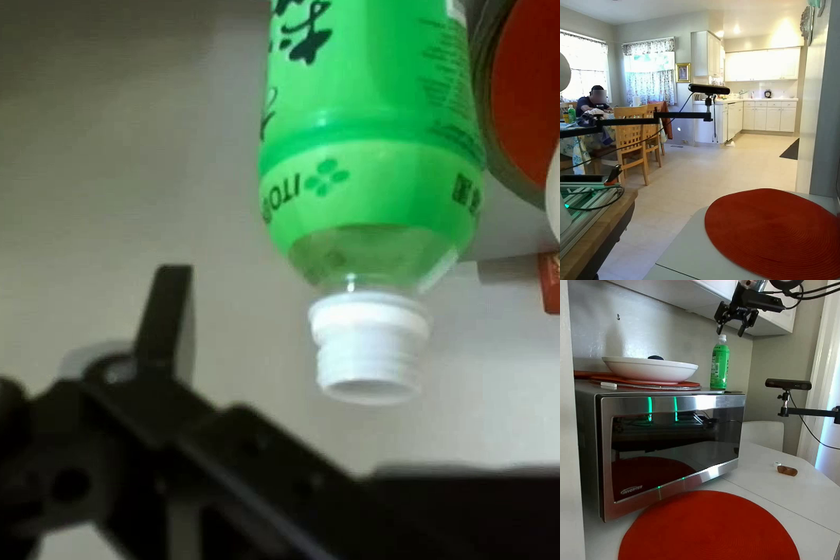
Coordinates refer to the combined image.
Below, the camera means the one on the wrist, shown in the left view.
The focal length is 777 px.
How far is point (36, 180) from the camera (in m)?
0.896
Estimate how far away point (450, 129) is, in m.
0.205
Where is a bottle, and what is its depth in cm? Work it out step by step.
Position in the image: (368, 35)
Edge pixels: (262, 114), (476, 114)
Apparent span = 476 − 262 = 214 px
Physical span ≈ 6.1 cm
Distance = focal length × physical span / apparent span = 777 × 6.1 / 214 = 22.1 cm
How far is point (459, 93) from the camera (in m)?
0.215
